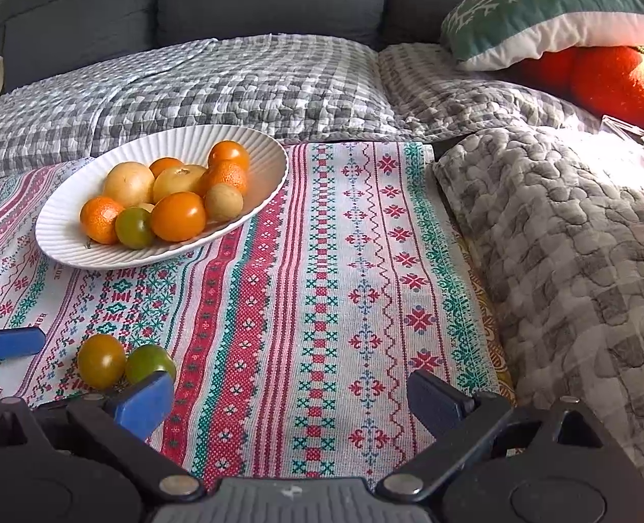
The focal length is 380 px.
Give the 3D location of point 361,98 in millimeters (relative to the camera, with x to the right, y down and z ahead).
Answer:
(46, -180, 392)

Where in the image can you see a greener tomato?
(148, 363)

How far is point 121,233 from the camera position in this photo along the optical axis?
0.231 metres

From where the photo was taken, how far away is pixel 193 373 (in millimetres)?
191

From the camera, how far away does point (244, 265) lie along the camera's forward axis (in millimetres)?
241

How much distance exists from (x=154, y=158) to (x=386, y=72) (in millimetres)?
469

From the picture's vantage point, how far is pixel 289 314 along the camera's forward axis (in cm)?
21.9

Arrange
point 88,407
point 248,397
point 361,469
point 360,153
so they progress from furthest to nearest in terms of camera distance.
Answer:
point 360,153 > point 248,397 > point 361,469 > point 88,407

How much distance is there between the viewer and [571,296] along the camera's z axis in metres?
0.173

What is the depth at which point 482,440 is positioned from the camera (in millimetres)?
68

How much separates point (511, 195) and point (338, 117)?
0.618ft

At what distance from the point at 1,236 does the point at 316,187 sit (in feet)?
1.103

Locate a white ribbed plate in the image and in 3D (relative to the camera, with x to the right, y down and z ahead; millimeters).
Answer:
[59,225], at (-209, -32, 251)

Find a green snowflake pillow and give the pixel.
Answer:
(565, 10)

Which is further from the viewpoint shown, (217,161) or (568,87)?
(568,87)

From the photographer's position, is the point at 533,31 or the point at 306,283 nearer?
the point at 306,283

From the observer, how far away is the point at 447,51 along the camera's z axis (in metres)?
0.633

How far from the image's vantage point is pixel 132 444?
2.44 inches

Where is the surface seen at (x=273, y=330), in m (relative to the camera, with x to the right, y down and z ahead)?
(-0.027, 0.039, 0.214)

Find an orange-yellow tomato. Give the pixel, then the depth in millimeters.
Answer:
(100, 361), 174 millimeters

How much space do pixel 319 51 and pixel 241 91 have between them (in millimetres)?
297
